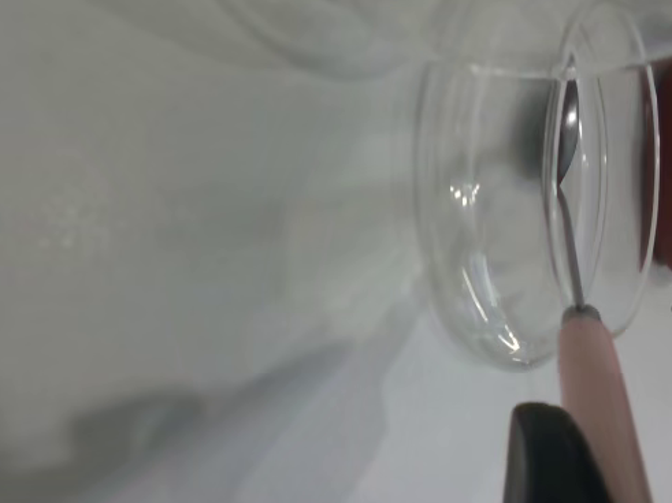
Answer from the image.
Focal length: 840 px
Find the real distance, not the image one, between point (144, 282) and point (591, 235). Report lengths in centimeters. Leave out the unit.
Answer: 17.2
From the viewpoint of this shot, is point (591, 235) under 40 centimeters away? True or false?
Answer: true
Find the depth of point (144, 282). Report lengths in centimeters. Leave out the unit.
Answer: 12.0
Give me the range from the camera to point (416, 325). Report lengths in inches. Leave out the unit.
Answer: 7.1
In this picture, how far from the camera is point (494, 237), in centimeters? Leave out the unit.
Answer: 20.7
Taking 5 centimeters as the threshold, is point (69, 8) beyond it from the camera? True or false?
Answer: true
